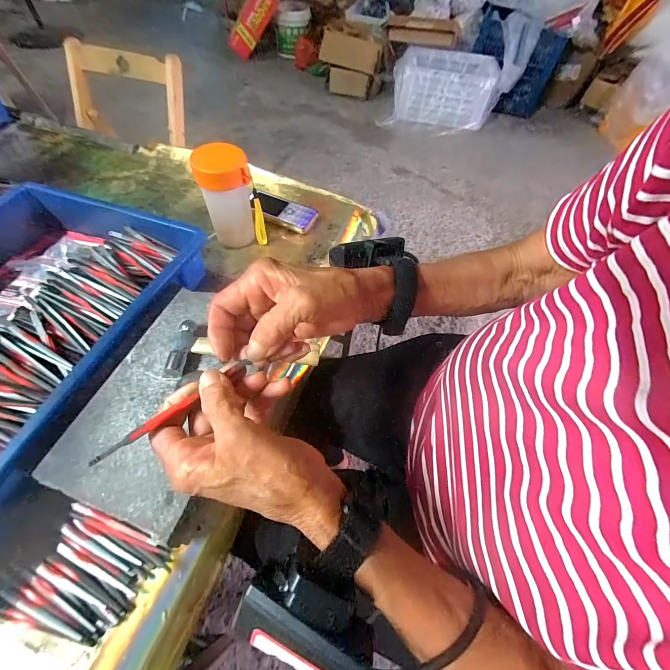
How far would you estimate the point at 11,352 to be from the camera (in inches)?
12.91

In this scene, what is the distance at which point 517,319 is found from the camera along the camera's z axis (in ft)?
0.851

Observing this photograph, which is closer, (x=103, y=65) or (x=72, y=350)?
(x=72, y=350)

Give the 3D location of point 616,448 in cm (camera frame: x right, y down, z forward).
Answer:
(13.6, 5.5, 16.0)

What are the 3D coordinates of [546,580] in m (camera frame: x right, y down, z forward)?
(0.116, 0.134, 0.181)

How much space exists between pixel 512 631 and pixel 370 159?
185.9cm

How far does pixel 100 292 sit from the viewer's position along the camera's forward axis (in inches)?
15.18

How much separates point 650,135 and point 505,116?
2323 millimetres

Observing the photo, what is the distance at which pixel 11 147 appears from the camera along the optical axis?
0.617m

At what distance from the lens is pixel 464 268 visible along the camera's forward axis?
302mm

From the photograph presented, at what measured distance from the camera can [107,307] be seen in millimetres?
379

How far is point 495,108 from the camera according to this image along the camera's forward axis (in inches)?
76.89

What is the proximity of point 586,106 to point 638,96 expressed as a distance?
426mm

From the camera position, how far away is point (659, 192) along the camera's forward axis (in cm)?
18.0

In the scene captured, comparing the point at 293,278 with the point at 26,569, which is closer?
the point at 293,278

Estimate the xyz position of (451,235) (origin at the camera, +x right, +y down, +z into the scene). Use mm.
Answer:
(495, -426, 1414)

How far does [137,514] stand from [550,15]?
9.321ft

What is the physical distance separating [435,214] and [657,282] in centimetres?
145.7

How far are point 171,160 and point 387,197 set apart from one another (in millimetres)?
1118

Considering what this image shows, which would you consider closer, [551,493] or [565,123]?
[551,493]

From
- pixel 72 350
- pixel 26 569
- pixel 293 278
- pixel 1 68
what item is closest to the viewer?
pixel 293 278

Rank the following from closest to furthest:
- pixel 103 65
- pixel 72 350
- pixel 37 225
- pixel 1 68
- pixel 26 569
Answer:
pixel 26 569 → pixel 72 350 → pixel 37 225 → pixel 103 65 → pixel 1 68

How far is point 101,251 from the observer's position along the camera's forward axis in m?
0.417
